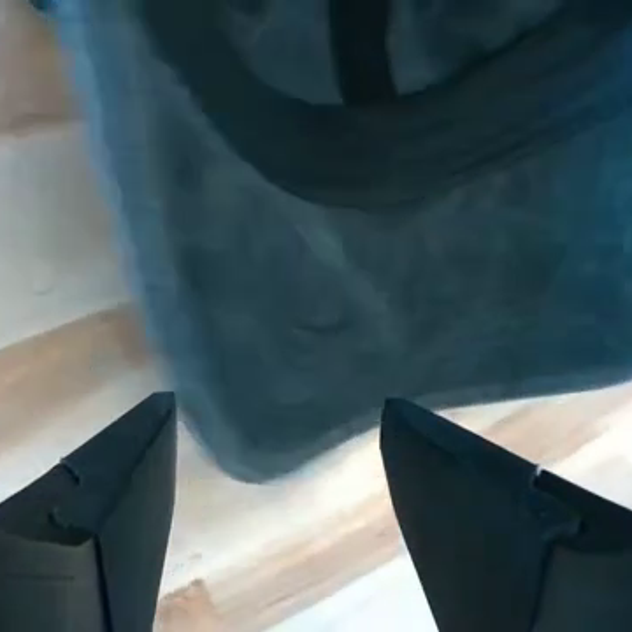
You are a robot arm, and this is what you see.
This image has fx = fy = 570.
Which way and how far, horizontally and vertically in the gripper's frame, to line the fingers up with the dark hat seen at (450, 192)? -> right: 51 millimeters, then up: 35 millimeters
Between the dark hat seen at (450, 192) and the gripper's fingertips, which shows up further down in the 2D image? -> the gripper's fingertips
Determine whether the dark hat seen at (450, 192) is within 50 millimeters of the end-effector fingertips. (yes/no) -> no
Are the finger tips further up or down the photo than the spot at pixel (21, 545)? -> up
